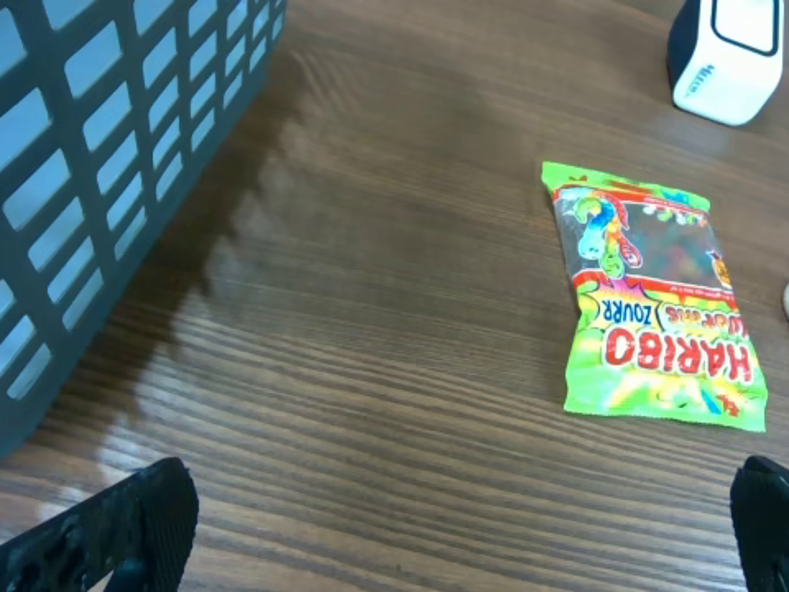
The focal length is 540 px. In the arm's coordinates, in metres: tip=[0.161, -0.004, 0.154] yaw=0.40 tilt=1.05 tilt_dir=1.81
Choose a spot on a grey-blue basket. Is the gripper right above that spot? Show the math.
Grey-blue basket: pixel (101, 89)
Spot straight below the gripper: (360, 575)
Gap right in the image ≈ -0.113 m
Gap up in the image ≈ 0.125 m
Image right, in the arm's axes = (cos(yaw), sin(yaw)) = (cos(0.40), sin(0.40)) = (0.921, 0.389)
Image up, in the arm's axes = (-sin(yaw), cos(yaw)) = (-0.389, 0.921)
Move = gap right × image right + gap up × image up = -0.113 × (0.921, 0.389) + 0.125 × (-0.389, 0.921) = (-0.153, 0.071) m
Goal = tip + move = (0.161, -0.004) + (-0.153, 0.071) = (0.008, 0.067) m
Length of the move = √((-0.153)² + 0.071²) = 0.169 m
Lined up (within 0.02 m)? 0.169 ≥ 0.02, so no
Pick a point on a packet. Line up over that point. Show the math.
Packet: pixel (663, 356)
Spot straight below the gripper: (360, 575)
Gap right in the image ≈ 0.161 m
Gap up in the image ≈ 0.120 m
Image right, in the arm's axes = (cos(yaw), sin(yaw)) = (cos(0.40), sin(0.40)) = (0.921, 0.389)
Image up, in the arm's axes = (-sin(yaw), cos(yaw)) = (-0.389, 0.921)
Move = gap right × image right + gap up × image up = 0.161 × (0.921, 0.389) + 0.120 × (-0.389, 0.921) = (0.102, 0.173) m
Goal = tip + move = (0.161, -0.004) + (0.102, 0.173) = (0.263, 0.169) m
Length of the move = √(0.102² + 0.173²) = 0.201 m
Lined up before the move (within 0.02 m)? 0.201 ≥ 0.02, so no
